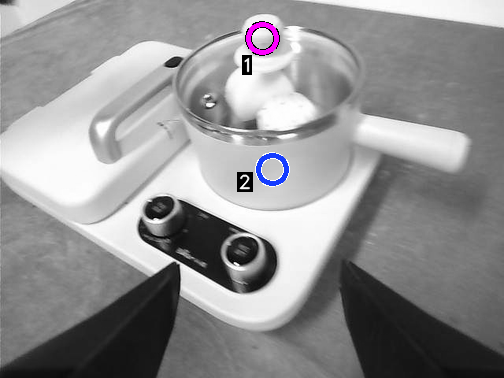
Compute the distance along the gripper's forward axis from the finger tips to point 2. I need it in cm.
15.6 centimeters

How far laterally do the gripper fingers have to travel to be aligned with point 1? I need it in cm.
right 0.3 centimeters

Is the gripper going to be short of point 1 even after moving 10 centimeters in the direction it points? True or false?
true

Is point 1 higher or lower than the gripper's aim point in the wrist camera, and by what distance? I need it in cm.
up 8.0 centimeters

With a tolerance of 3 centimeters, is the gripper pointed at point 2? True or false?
true

